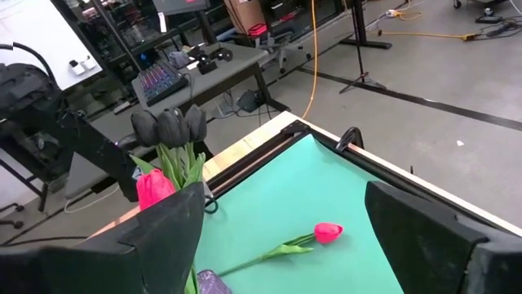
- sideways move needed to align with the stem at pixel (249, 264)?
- left by 1.6 inches
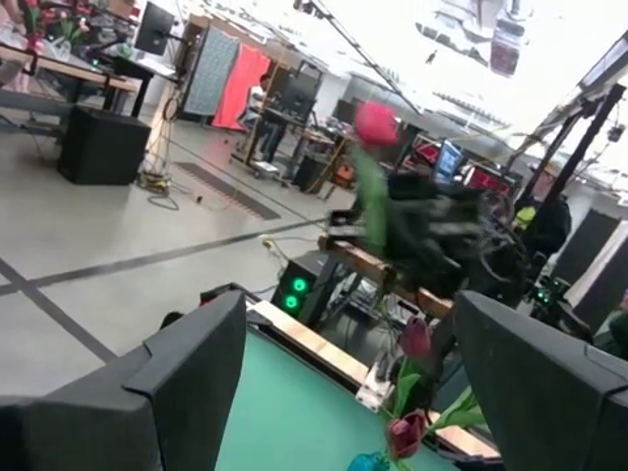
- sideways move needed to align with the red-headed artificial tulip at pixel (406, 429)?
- right by 2.8 inches
